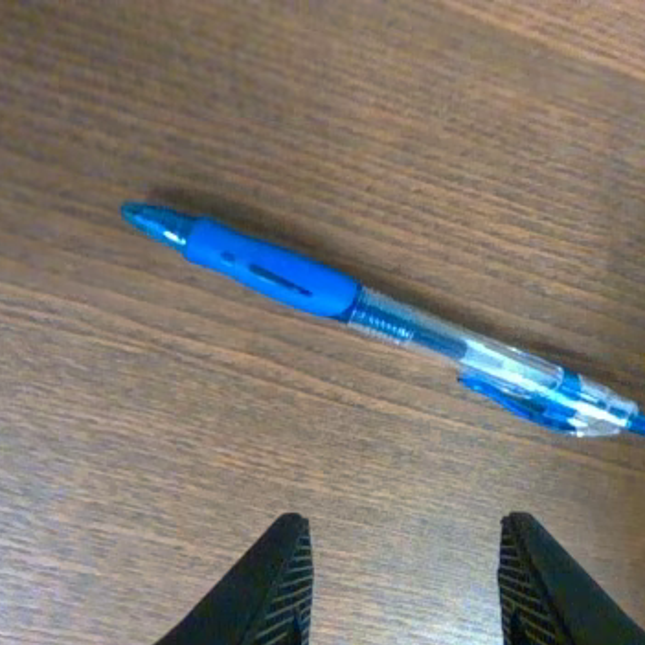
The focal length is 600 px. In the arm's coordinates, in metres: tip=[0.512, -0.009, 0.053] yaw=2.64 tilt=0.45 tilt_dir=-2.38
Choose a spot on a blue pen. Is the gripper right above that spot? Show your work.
Blue pen: pixel (552, 396)
Spot straight below the gripper: (374, 453)
Gap right in the picture ≈ 0.045 m
Gap up in the picture ≈ 0.016 m
Picture right, in the arm's axes = (cos(yaw), sin(yaw)) = (cos(2.64), sin(2.64)) = (-0.877, 0.481)
Picture up, in the arm's axes = (-sin(yaw), cos(yaw)) = (-0.481, -0.877)
Move = gap right × picture right + gap up × picture up = 0.045 × (-0.877, 0.481) + 0.016 × (-0.481, -0.877) = (-0.047, 0.008) m
Goal = tip + move = (0.512, -0.009) + (-0.047, 0.008) = (0.465, -0.001) m
Length of the move = √((-0.047)² + 0.008²) = 0.048 m
Lined up (within 0.02 m)? 0.048 ≥ 0.02, so no
